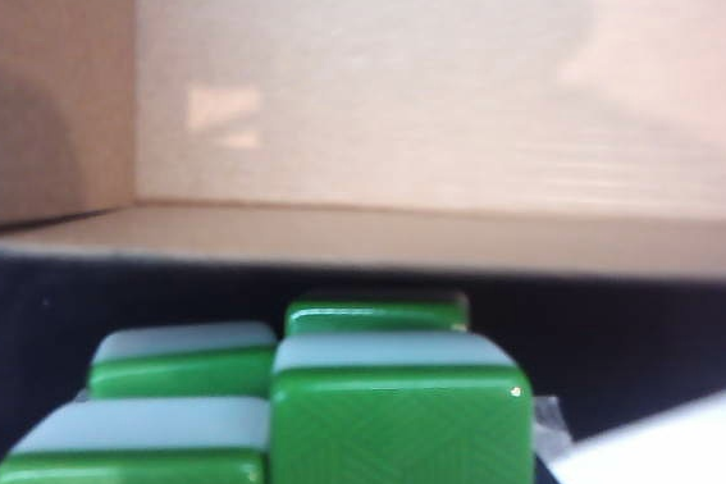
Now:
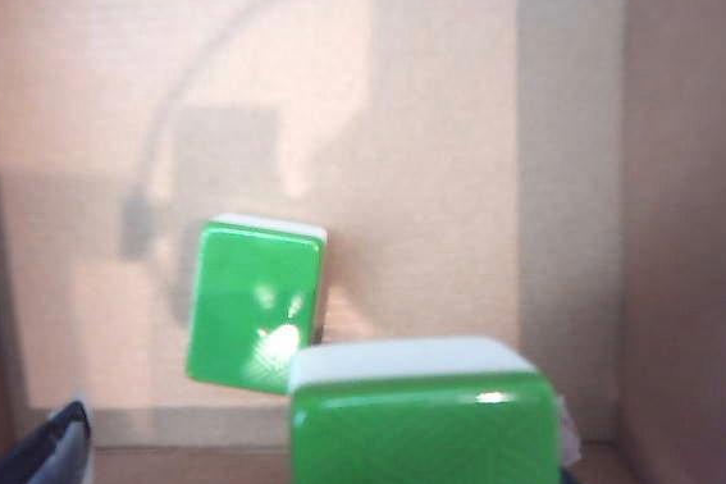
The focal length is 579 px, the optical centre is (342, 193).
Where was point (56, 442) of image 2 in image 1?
on the gripper
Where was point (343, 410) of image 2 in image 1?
moved
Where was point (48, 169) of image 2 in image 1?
out of view
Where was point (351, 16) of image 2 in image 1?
out of view
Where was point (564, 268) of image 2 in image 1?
out of view
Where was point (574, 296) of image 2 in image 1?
out of view
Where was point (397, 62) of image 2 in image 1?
out of view
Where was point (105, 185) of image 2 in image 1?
out of view
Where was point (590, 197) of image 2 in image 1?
out of view
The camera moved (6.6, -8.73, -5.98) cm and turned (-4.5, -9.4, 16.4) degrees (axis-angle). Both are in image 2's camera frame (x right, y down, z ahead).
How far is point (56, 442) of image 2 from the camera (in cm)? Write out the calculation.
Same point in image 1: it moves with the camera, so can't triangulate
Depth by eye ≈ 8.5 cm
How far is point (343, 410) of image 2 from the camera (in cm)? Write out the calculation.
Same point in image 1: it moved, so can't triangulate
Depth by eye ≈ 6.7 cm
